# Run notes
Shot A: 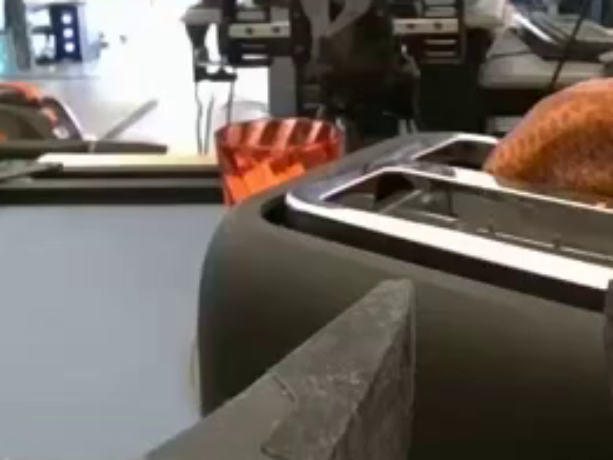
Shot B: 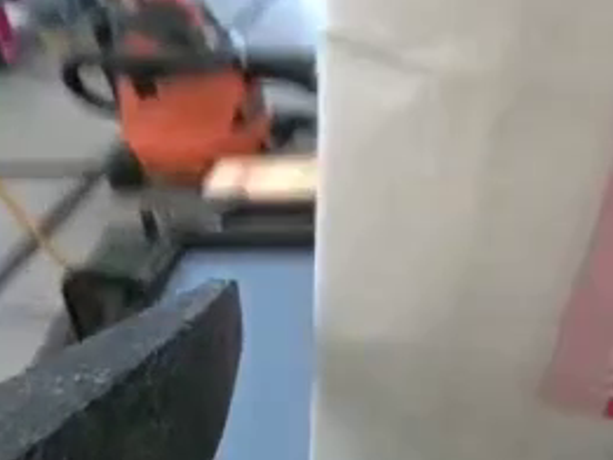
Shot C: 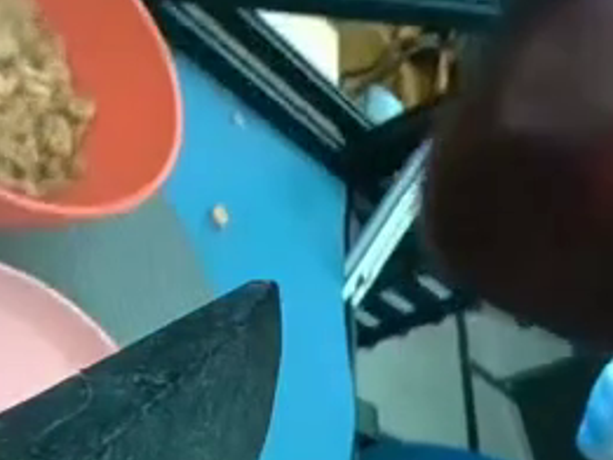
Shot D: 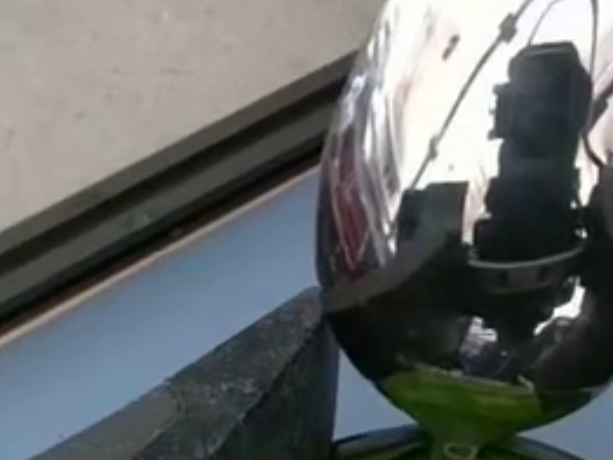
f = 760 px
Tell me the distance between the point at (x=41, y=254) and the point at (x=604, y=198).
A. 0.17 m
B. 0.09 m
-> A
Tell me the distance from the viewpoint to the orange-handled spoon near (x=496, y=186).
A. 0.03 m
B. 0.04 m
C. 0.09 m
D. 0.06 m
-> C
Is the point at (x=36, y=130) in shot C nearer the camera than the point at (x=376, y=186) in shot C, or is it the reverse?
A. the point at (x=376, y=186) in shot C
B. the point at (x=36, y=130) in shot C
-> B
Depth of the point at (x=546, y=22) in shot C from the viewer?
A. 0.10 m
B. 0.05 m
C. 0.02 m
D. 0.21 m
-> A
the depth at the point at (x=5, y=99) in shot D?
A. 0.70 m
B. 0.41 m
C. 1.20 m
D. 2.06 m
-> C
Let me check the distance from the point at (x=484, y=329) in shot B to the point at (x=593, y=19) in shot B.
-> 0.04 m
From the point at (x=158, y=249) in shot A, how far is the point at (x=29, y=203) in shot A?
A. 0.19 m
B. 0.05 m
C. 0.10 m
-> A
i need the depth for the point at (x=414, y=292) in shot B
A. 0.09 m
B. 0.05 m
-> A
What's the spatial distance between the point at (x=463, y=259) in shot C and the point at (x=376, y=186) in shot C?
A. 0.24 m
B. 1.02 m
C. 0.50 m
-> C
